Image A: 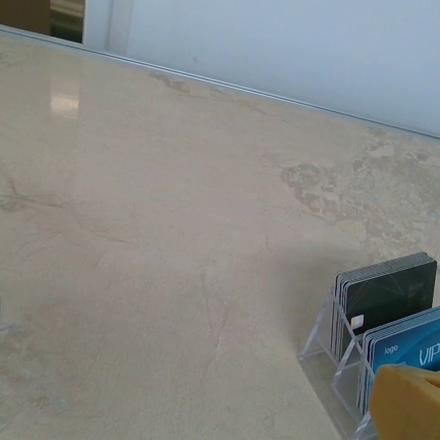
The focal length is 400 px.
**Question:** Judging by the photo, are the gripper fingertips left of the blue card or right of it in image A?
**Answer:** Left.

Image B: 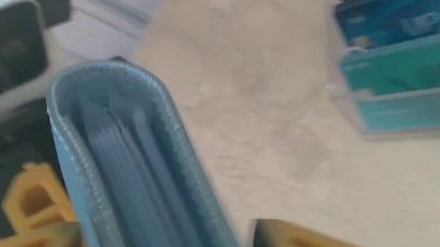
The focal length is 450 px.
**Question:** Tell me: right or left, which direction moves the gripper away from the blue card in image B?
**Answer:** Left.

